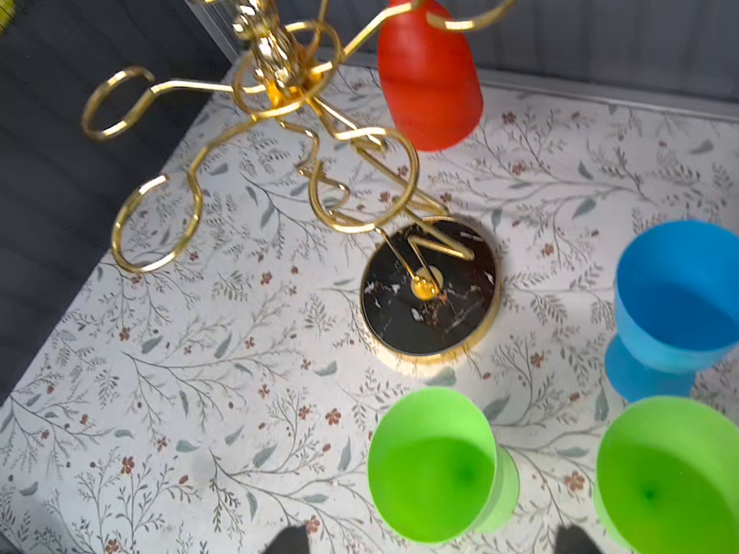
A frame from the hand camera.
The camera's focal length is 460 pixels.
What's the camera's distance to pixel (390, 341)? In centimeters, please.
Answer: 48
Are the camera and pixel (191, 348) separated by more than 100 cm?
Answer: no
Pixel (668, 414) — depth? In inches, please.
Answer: 10
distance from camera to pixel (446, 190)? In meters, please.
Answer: 0.56
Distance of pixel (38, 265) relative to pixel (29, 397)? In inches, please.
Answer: 7
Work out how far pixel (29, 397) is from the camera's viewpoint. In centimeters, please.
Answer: 68
